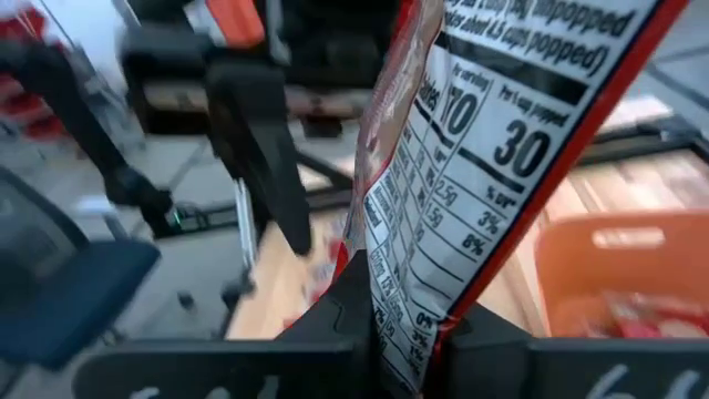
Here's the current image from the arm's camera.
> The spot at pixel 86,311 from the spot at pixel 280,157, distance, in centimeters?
Roughly 127 cm in a straight line.
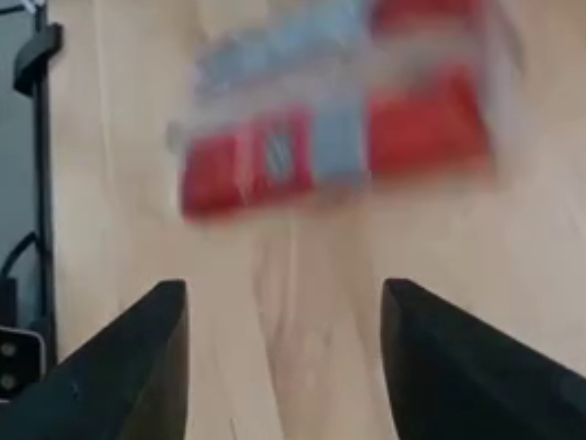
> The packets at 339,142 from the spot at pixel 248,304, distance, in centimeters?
Roughly 8 cm in a straight line.
